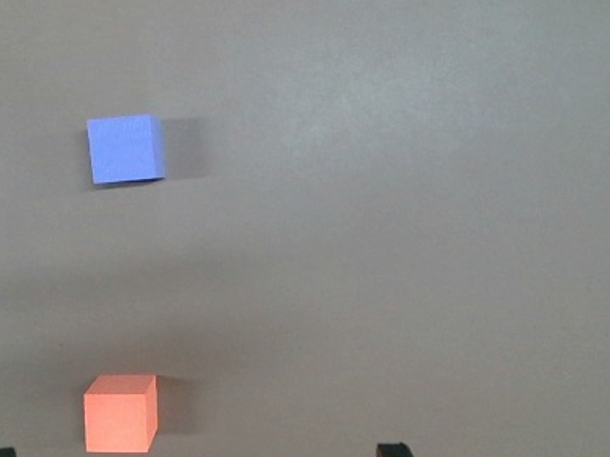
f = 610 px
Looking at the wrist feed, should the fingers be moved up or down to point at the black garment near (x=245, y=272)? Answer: I can't find the black garment in this picture.
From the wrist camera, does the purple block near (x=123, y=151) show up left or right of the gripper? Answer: left
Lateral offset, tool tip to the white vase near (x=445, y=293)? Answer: There isn't a white vase in this view.
